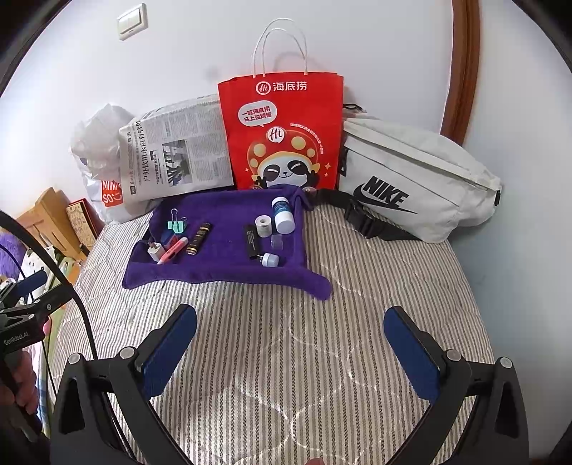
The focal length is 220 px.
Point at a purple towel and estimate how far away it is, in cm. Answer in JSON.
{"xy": [209, 205], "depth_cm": 47.6}
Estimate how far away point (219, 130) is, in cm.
38.5
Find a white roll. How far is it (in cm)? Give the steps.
Pixel: (263, 223)
Opposite edges: (263, 215), (264, 237)
Size in pixels = sqrt((264 - 263)**2 + (237 - 215)**2) = 22 px
Physical size ~ 4.2 cm
Depth = focal length * physical size / size in pixels = 220 * 4.2 / 22 = 42.0 cm
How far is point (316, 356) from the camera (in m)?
0.270
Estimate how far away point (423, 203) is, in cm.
34.0
